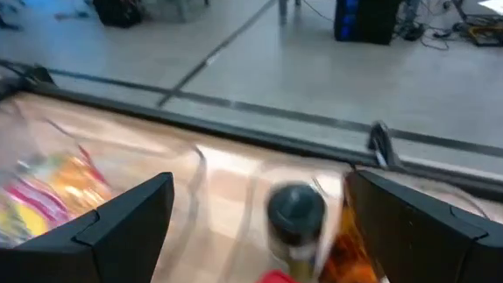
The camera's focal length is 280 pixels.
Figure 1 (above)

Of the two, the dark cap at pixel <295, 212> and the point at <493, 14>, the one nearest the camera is the dark cap at pixel <295, 212>.
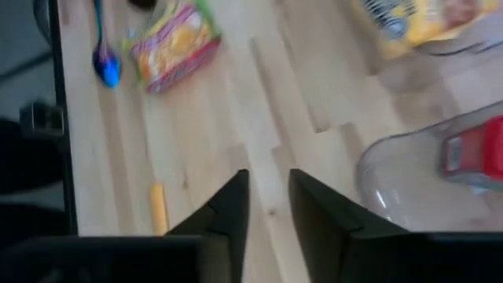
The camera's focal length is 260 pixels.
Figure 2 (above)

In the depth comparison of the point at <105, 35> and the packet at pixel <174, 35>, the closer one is the packet at pixel <174, 35>.
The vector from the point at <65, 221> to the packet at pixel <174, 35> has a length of 0.31 meters.
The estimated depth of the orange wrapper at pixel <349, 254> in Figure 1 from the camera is 0.23 meters.
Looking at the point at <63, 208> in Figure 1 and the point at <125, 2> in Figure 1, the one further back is the point at <125, 2> in Figure 1.
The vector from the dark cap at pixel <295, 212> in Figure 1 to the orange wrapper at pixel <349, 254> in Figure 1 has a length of 0.06 meters.
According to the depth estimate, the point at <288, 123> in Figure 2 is 0.31 meters from the camera.
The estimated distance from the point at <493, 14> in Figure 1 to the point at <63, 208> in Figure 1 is 3.52 meters.
